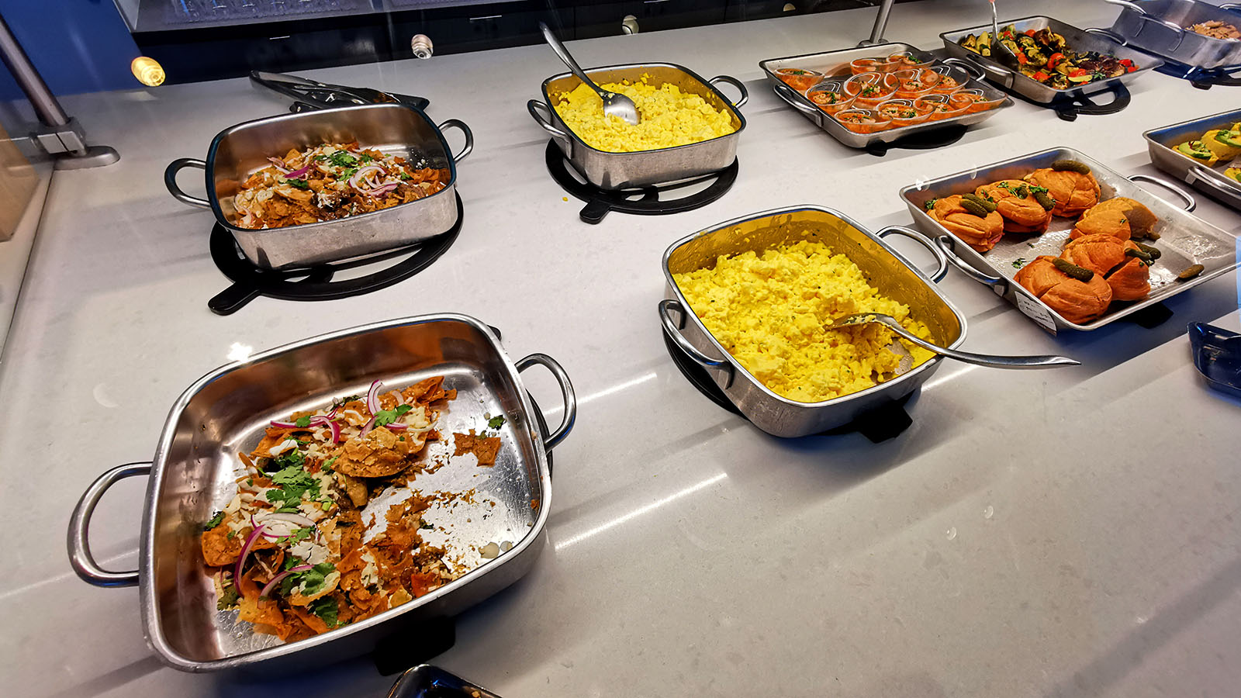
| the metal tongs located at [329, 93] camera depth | 910 millimetres |
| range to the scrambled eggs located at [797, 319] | 639 millimetres |
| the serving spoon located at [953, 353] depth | 554 millimetres |
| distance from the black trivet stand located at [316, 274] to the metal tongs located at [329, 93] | 349 millimetres |
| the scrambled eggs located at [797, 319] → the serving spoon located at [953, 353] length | 141 millimetres |
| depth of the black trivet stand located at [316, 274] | 706 millimetres |
